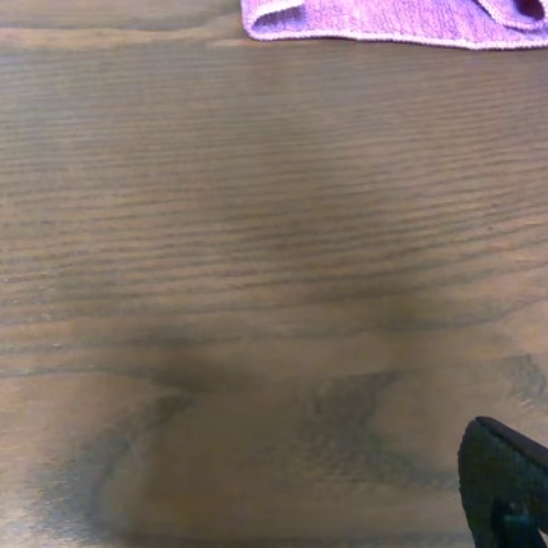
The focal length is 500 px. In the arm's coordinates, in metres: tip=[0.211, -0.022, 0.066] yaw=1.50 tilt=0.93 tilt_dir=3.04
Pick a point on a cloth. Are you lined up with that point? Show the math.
Cloth: pixel (460, 23)
Spot straight below the gripper: (207, 490)
Error right in the picture ≈ 0.136 m
Error up in the picture ≈ 0.237 m
Picture right, in the arm's axes = (cos(yaw), sin(yaw)) = (cos(1.50), sin(1.50)) = (0.071, 0.997)
Picture up, in the arm's axes = (-sin(yaw), cos(yaw)) = (-0.997, 0.071)
Move = error right × picture right + error up × picture up = 0.136 × (0.071, 0.997) + 0.237 × (-0.997, 0.071) = (-0.227, 0.152) m
Target = tip + move = (0.211, -0.022) + (-0.227, 0.152) = (-0.016, 0.130) m
Length of the move = √((-0.227)² + 0.152²) = 0.273 m
Lined up (within 0.02 m)? 0.273 ≥ 0.02, so no
